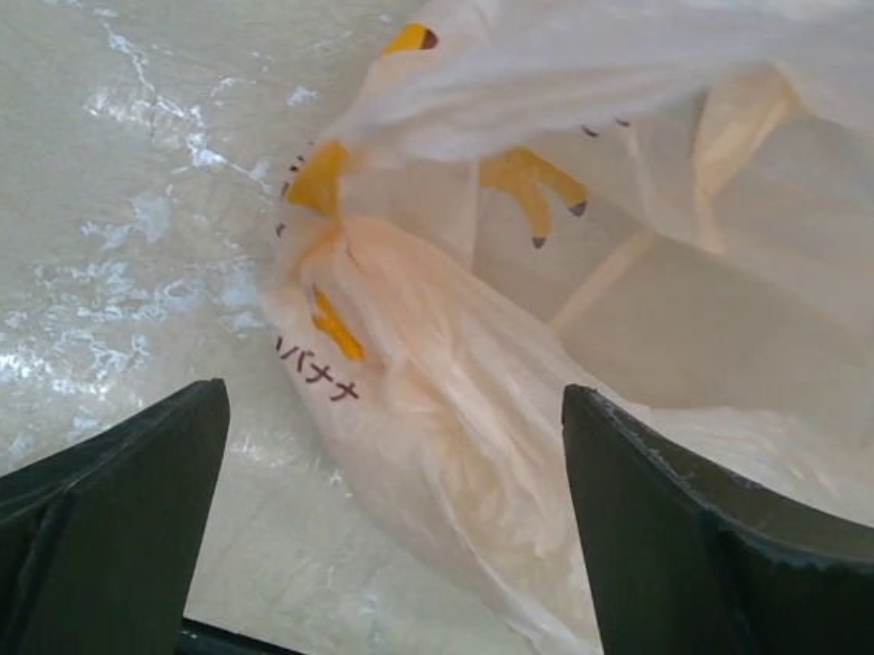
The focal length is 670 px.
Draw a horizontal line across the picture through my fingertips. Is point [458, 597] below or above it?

below

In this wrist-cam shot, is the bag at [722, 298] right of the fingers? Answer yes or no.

yes

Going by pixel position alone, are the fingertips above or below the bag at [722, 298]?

below

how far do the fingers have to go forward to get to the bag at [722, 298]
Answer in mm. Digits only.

147

